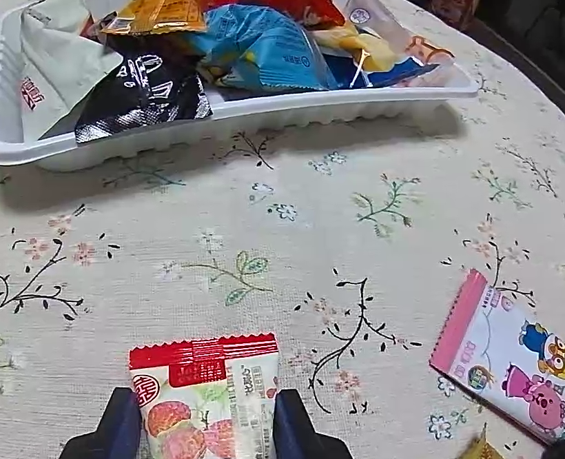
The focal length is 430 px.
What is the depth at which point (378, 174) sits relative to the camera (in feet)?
0.71

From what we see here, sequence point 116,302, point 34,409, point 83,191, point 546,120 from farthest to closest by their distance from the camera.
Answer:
point 546,120 > point 83,191 > point 116,302 > point 34,409

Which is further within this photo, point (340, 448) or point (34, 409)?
point (34, 409)

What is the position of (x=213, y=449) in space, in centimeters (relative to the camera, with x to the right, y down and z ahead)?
(-1.7, 5.7, 10.0)

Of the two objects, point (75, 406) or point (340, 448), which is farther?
point (75, 406)

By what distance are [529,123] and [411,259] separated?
228 mm

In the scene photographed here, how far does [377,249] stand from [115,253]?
109mm

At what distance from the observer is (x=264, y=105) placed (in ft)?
0.61

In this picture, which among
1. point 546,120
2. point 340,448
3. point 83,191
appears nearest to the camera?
point 340,448

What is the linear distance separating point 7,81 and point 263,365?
20.1 cm

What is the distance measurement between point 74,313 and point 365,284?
0.11 m

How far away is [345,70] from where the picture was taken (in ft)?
0.76

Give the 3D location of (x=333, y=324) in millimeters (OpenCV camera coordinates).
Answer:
(19, 34, 154)

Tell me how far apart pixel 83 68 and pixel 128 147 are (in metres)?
0.04

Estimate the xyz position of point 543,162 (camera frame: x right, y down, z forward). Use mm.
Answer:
(196, -57, 272)

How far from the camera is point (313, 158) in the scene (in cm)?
21.4

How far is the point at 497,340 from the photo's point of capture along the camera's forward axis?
15.8 cm

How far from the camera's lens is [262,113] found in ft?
0.62

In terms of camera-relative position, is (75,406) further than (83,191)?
No

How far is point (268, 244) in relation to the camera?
0.566ft

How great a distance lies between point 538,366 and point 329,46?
0.664 feet

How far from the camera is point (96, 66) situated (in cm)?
15.9

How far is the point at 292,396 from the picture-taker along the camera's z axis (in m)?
0.11
